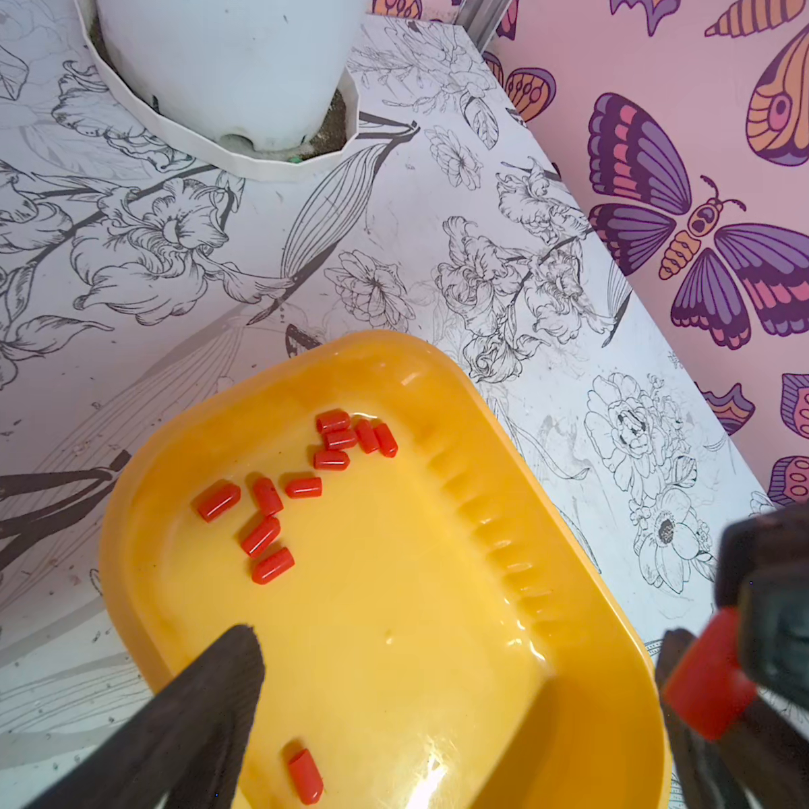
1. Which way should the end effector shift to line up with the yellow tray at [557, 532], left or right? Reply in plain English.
The answer is right.
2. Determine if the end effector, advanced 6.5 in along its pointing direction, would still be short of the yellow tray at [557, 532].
no
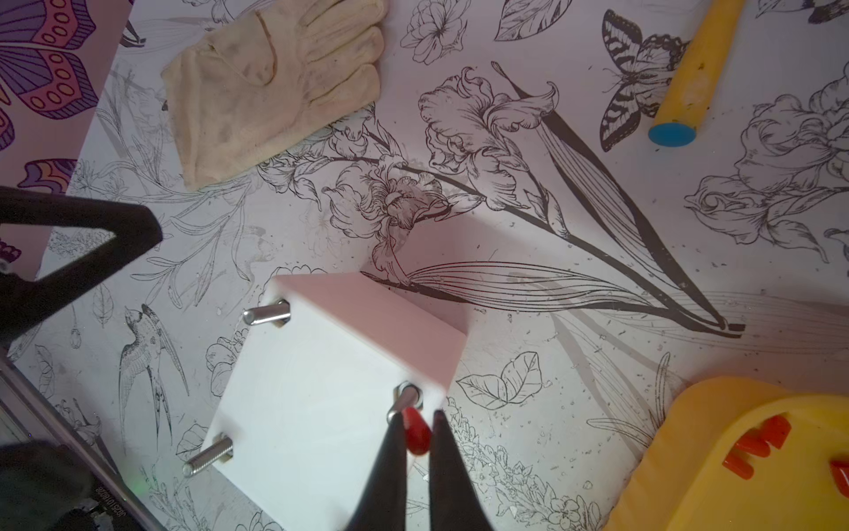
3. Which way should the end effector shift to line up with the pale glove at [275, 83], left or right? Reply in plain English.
The answer is left.
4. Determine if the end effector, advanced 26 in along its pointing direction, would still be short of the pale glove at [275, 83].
no
